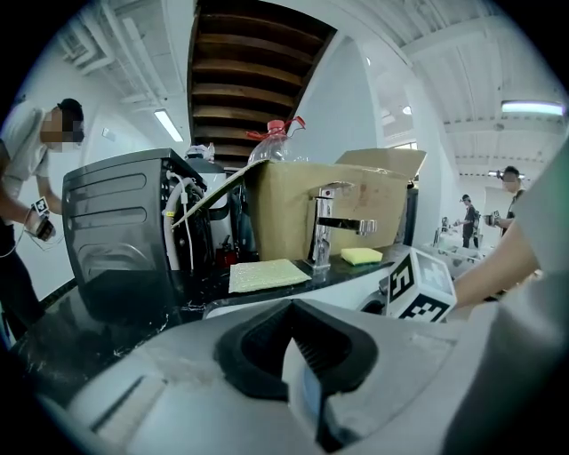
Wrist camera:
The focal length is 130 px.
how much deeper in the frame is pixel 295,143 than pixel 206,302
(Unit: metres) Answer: 0.287
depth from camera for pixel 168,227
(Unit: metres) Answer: 0.303
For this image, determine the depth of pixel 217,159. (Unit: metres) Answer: 1.789
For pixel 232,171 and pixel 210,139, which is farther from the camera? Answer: pixel 210,139
